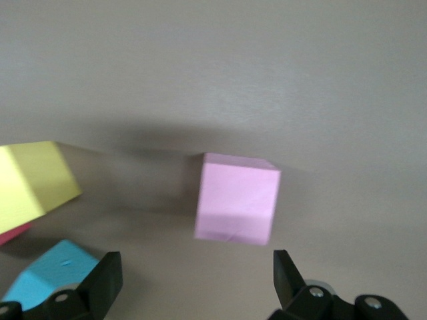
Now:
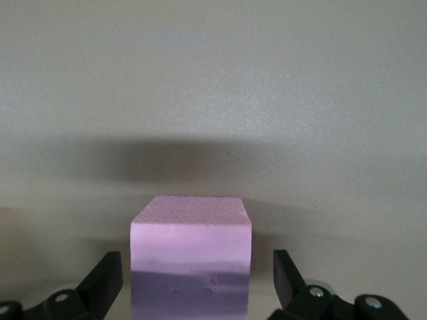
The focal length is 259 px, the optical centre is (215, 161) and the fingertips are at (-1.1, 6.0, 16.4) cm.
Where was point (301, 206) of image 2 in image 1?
[309, 171]
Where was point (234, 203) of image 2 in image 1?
[262, 161]
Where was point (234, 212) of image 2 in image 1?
[265, 165]
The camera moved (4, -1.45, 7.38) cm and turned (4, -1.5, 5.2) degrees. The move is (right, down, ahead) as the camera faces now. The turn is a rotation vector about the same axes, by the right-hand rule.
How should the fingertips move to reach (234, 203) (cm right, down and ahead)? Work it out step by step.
Match in image 1: (262, 161)
Lens distortion: small
With the camera's turn undone = (262, 161) rotated by (-4, 1.5, -5.2) degrees = (270, 175)
Disparity in x = 270 - 234 = 36 px
Pixels from centre = 270 - 215 = 55 px
Depth = (focal length * move right - pixels from centre * move ahead) / disparity = (259 * 4 - 55 * 7.38) / 36 = (1036 - 405.9) / 36 = 630.1 / 36 = 17.5 cm
Right of the camera = (x - centre x) * depth / focal length = (234 - 215) * 17.5 / 259 = 1.3 cm
Down from the camera = (y - centre y) * depth / focal length = (203 - 161) * 17.5 / 259 = 2.8 cm
Offset = (right, down, depth) - fingertips = (1.3, 2.8, 17.5) - (-1.1, 6.0, 16.4) = (2.4, -3.2, 1.1) cm
Would closing now pinch that exact spot? no
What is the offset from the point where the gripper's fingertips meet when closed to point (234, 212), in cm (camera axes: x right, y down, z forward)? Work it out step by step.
Match in image 1: (265, 165)
Lens distortion: small
With the camera's turn undone = (265, 165) rotated by (-4, 1.5, -5.2) degrees = (273, 178)
Disparity in x = 273 - 234 = 39 px
Pixels from centre = 273 - 215 = 58 px
Depth = (focal length * move right - pixels from centre * move ahead) / disparity = (259 * 4 - 58 * 7.38) / 39 = (1036 - 428.04) / 39 = 607.96 / 39 = 15.6 cm
Right of the camera = (x - centre x) * depth / focal length = (234 - 215) * 15.6 / 259 = 1.1 cm
Down from the camera = (y - centre y) * depth / focal length = (212 - 161) * 15.6 / 259 = 3.1 cm
Offset = (right, down, depth) - fingertips = (1.1, 3.1, 15.6) - (-1.1, 6.0, 16.4) = (2.2, -2.9, -0.8) cm
Would closing now pinch that exact spot? no
